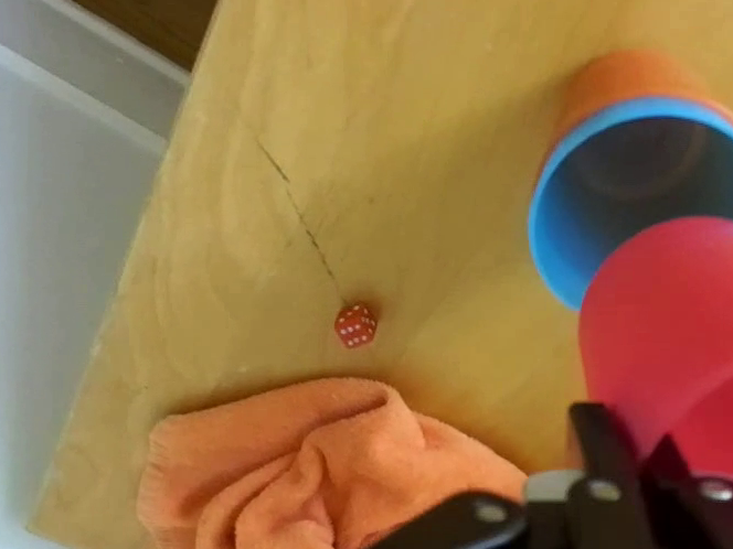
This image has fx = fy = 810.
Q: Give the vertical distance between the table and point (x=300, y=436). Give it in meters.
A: 0.015 meters
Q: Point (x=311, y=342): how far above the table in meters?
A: 0.000 meters
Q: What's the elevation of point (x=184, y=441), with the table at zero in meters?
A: 0.016 meters
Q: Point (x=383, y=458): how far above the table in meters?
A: 0.036 meters
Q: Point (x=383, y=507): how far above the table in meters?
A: 0.044 meters
